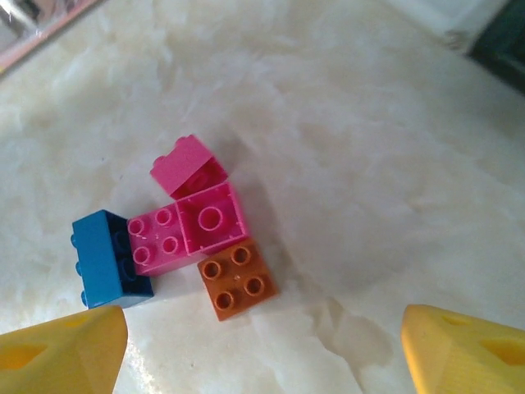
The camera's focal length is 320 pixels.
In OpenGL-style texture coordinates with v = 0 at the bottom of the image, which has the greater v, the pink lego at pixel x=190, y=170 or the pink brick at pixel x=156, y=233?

The pink lego

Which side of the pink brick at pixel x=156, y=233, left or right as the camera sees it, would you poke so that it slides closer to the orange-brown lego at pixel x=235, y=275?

Left

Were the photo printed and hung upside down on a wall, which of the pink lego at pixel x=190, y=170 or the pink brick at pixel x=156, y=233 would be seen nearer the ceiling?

The pink brick

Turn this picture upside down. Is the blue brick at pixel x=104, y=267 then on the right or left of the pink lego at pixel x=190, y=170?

Right

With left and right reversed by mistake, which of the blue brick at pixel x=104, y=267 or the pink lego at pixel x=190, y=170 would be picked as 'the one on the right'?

The blue brick

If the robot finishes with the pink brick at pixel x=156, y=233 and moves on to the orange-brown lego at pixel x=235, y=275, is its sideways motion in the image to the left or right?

Right

